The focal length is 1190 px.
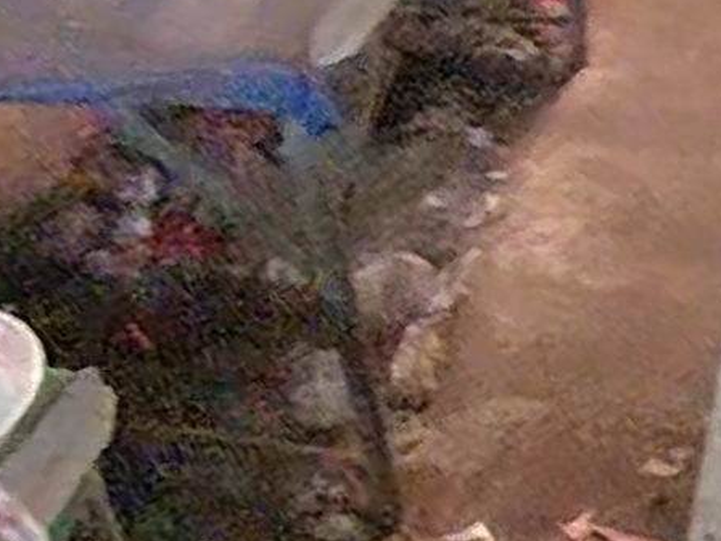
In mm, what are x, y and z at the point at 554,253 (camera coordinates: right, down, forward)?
(458, -40, 2781)

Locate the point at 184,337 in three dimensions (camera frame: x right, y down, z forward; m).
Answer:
(-0.412, 0.157, 2.817)

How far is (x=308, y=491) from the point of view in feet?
7.50

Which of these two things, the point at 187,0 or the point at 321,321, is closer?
the point at 187,0

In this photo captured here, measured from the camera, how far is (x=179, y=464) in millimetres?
2455

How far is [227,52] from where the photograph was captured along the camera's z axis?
1.63 meters

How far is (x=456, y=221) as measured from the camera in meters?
2.82

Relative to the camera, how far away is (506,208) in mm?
2870

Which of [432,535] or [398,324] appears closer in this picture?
[432,535]

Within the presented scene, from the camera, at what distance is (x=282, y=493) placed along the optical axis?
234.9 cm

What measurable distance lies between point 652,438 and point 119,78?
127.6 centimetres

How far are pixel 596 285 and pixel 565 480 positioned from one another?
559 mm

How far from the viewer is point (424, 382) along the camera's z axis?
8.086ft

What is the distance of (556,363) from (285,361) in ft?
1.92

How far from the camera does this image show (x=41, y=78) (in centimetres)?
175.0

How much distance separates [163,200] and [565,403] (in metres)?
1.11

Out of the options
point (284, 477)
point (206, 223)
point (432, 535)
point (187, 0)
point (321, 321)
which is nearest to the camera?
point (187, 0)

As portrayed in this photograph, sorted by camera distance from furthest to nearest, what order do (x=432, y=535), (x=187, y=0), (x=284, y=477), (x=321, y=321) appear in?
(x=321, y=321)
(x=284, y=477)
(x=432, y=535)
(x=187, y=0)

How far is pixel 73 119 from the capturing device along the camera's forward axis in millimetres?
2832

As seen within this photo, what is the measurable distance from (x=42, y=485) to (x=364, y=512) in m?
1.29

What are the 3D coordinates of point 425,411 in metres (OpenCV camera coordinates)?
(0.136, 0.293, 2.466)

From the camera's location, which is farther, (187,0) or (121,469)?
(121,469)

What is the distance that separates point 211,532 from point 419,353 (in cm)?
55.1
